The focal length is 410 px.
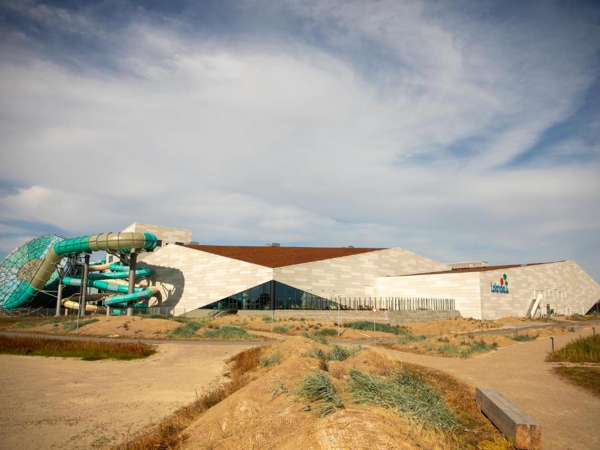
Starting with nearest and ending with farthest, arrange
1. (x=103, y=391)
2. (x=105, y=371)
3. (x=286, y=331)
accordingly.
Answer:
1. (x=103, y=391)
2. (x=105, y=371)
3. (x=286, y=331)

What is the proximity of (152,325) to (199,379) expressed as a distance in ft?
67.9

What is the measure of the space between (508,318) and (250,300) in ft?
114

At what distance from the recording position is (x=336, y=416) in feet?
20.6

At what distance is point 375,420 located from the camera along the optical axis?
20.0ft

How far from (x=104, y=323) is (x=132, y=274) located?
979 inches

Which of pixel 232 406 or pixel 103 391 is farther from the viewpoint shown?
pixel 103 391

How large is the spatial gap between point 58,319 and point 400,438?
4927 centimetres

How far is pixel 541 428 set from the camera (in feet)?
28.6

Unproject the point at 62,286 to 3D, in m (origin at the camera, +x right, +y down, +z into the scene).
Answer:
(-35.92, 9.31, 63.82)

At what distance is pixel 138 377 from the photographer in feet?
52.8

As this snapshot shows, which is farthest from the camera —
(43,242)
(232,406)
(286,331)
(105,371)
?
(43,242)

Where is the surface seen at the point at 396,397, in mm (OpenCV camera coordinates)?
(1945, 3487, 8281)

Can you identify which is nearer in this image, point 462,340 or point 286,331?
point 462,340

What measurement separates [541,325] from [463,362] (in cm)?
3635

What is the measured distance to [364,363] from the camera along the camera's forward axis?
13737mm

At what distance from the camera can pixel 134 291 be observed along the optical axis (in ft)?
198

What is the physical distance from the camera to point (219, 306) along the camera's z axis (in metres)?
57.1

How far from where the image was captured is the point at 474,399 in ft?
36.9

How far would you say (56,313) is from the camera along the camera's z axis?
213 ft

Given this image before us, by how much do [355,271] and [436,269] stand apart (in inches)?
825

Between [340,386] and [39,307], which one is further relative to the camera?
[39,307]

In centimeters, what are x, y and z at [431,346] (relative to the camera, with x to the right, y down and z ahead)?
(778, 716, 2412)
